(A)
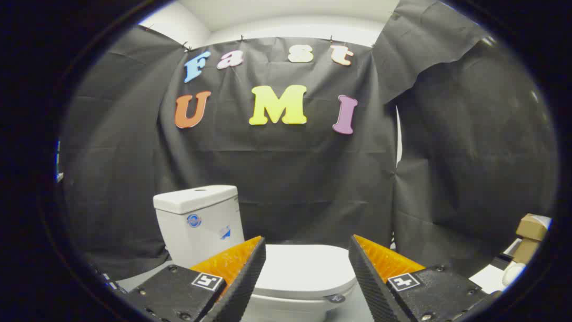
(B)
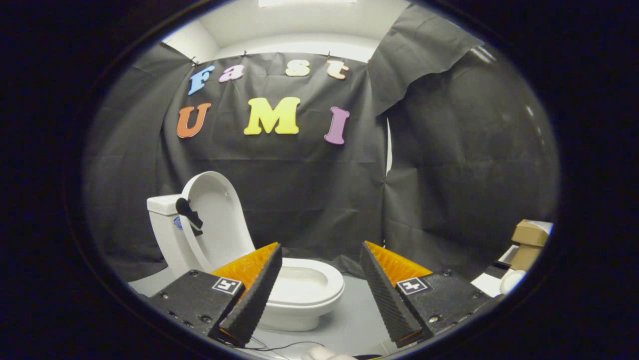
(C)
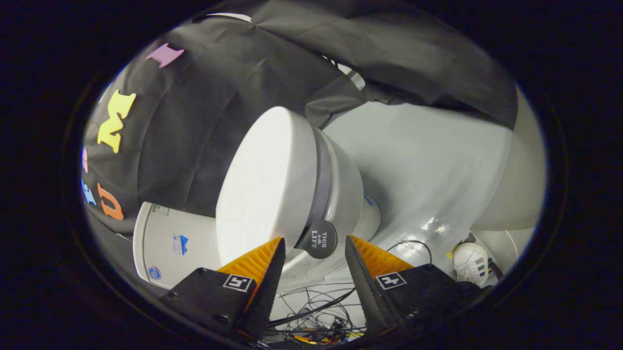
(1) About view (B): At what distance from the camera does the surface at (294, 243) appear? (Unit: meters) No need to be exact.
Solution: 1.15 m
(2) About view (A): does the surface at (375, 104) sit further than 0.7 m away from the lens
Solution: yes
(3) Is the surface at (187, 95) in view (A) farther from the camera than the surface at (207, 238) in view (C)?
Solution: yes
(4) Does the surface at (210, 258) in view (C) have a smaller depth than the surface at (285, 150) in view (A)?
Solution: yes
